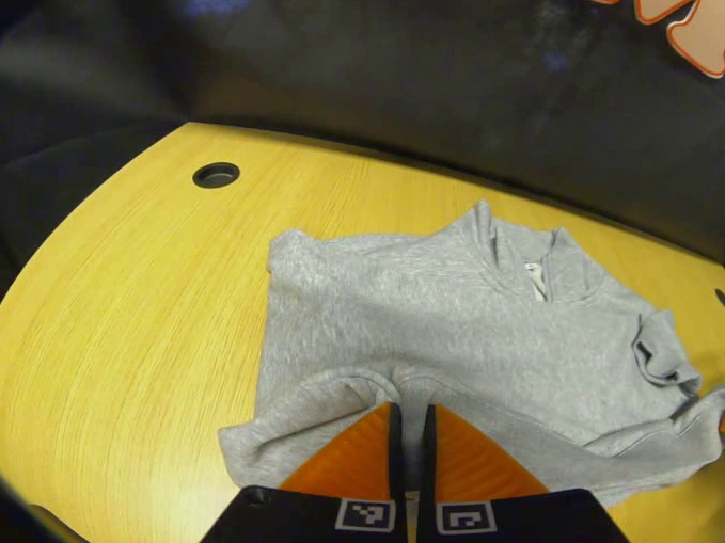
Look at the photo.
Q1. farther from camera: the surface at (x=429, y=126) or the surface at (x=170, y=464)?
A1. surface at (x=429, y=126)

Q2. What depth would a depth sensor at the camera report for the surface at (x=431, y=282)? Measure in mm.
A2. 264

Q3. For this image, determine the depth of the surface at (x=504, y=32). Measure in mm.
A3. 247

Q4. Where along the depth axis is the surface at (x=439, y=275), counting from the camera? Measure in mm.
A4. 269

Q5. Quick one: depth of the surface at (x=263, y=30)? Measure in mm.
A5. 285

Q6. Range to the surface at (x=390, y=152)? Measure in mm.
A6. 412

